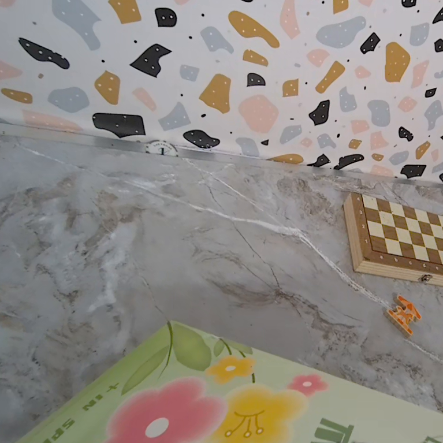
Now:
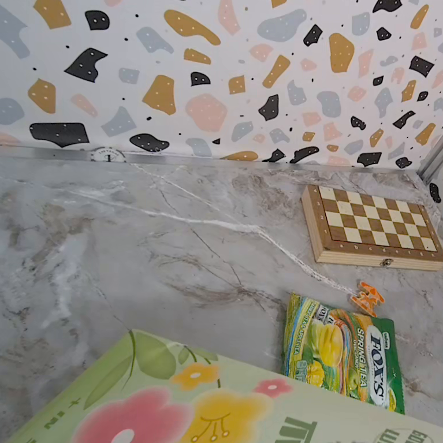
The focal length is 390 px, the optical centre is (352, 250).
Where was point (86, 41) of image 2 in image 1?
[153, 37]
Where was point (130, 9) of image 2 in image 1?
[197, 8]
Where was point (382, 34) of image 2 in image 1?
[439, 46]
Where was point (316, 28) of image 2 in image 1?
[374, 36]
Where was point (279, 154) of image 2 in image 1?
[324, 159]
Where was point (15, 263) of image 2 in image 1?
[69, 246]
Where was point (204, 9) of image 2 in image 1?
[267, 12]
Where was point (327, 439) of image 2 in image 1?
out of view
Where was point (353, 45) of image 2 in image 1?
[409, 56]
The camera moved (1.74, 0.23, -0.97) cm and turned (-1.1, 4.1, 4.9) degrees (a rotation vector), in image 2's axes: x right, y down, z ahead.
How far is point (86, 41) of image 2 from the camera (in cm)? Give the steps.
Match in image 1: (153, 37)
Lens distortion: small, but non-square pixels can throw off triangulation
Estimated depth: about 42.0 cm
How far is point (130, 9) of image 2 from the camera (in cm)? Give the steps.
Match in image 1: (197, 8)
Lens distortion: small, but non-square pixels can throw off triangulation
Estimated depth: about 41.5 cm
